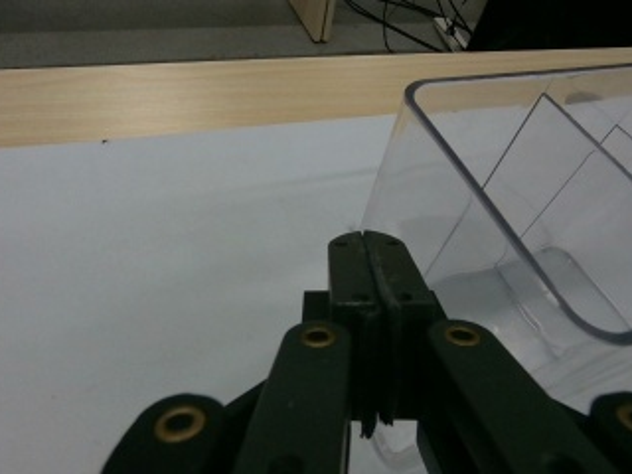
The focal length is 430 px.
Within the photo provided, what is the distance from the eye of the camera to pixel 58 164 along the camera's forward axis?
198 millimetres

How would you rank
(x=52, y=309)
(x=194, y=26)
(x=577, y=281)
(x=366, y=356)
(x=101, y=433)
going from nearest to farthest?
(x=366, y=356)
(x=101, y=433)
(x=52, y=309)
(x=577, y=281)
(x=194, y=26)

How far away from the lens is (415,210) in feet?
0.442

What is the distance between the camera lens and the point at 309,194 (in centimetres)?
20.9

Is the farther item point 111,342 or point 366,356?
point 111,342

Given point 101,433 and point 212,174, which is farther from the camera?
point 212,174

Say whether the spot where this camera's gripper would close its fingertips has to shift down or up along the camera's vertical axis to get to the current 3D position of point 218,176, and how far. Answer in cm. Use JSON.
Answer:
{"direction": "up", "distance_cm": 3.7}

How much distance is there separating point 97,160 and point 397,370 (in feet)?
0.606

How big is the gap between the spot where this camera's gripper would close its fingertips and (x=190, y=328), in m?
0.079

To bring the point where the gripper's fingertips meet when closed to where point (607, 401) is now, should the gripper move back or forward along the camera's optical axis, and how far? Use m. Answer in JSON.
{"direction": "back", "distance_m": 0.057}

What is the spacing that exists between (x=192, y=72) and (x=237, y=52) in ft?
4.442

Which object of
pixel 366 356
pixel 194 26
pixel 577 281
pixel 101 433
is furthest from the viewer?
pixel 194 26

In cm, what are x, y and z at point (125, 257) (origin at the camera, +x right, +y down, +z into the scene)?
(-7.6, 0.8, 17.3)

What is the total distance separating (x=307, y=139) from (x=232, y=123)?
55 mm

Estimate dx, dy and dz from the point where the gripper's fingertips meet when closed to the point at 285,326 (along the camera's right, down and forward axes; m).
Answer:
(-0.024, 0.027, 0.051)

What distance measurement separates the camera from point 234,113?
268mm

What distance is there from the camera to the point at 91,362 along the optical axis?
0.479 feet

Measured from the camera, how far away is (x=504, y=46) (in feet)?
4.126

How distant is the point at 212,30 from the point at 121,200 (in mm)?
1605

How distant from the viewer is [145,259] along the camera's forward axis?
174 millimetres

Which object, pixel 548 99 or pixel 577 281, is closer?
pixel 548 99

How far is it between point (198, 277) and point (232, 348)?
3.4cm

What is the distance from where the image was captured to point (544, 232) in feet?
0.670

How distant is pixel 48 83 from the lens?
26.1 cm

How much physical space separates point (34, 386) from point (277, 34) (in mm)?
1704

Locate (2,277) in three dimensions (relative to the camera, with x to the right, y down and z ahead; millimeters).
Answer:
(-116, 15, 160)

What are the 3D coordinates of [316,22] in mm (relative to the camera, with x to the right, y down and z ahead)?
(5, -803, 1602)
